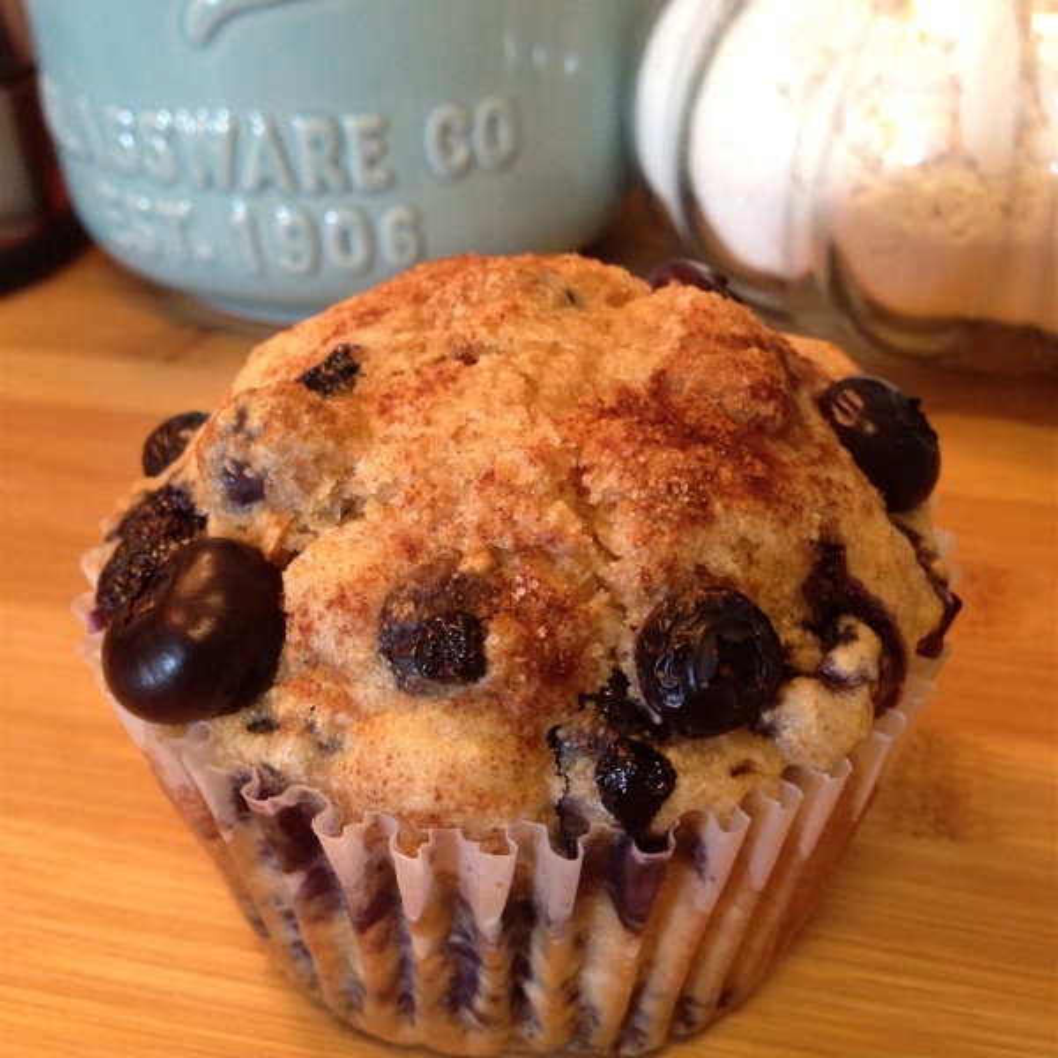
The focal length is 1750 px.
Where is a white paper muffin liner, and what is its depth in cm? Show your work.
Position in the image: (521, 901)
Opposite edges: (231, 887), (810, 908)
Span in pixels = sqrt((810 - 231)^2 + (908 - 887)^2) = 579 px
Real span ≈ 5.2 cm
Depth = focal length * real span / span in pixels = 1750 * 5.2 / 579 = 15.7 cm
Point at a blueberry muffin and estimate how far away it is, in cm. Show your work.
Position in the image: (526, 644)
Opposite edges: (159, 771), (935, 482)
Span in pixels = sqrt((935 - 159)^2 + (771 - 482)^2) = 828 px
Real span ≈ 7.1 cm
Depth = focal length * real span / span in pixels = 1750 * 7.1 / 828 = 15.0 cm
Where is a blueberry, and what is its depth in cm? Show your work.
Position in the image: (198, 635)
Opposite edges: (127, 709), (267, 563)
Span in pixels = sqrt((267 - 127)^2 + (709 - 563)^2) = 202 px
Real span ≈ 1.7 cm
Depth = focal length * real span / span in pixels = 1750 * 1.7 / 202 = 14.7 cm
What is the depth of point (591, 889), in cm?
15.0
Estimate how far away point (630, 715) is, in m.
0.144
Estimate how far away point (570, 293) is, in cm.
17.2
